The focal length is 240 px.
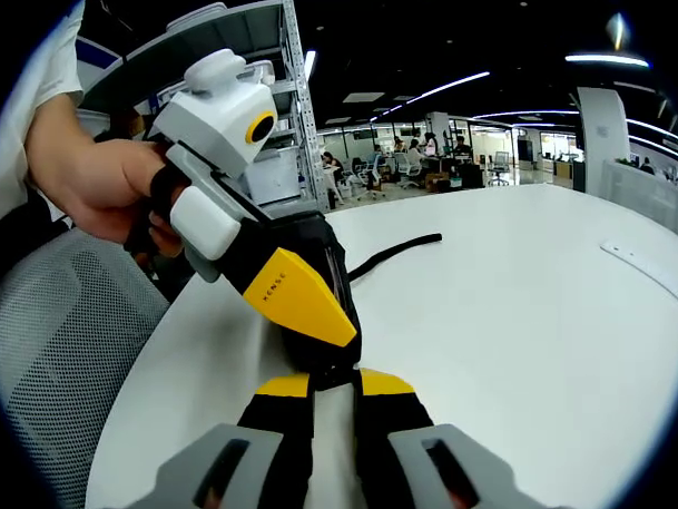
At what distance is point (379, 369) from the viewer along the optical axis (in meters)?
0.126

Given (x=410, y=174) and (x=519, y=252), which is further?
(x=410, y=174)

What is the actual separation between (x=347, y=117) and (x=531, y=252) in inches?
245.99

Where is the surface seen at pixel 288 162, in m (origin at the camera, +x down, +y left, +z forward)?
(-0.454, 0.244, 1.074)

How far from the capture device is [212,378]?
131mm

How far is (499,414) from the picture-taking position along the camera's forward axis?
0.075 metres

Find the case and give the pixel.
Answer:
(316, 246)

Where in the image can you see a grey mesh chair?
[66, 341]

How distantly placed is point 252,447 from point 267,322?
0.480 feet

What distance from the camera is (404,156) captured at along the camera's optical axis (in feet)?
16.081

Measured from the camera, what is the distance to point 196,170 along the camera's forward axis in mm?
95

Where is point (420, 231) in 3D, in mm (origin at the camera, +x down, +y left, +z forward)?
(-35, -121, 334)

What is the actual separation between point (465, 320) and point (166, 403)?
0.223 m

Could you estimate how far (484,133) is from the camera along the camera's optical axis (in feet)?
15.174

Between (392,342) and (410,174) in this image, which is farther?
(410,174)

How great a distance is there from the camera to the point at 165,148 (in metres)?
0.107

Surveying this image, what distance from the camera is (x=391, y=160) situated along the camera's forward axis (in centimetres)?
518.7

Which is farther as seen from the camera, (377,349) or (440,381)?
(377,349)

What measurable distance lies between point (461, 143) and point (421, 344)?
5888mm
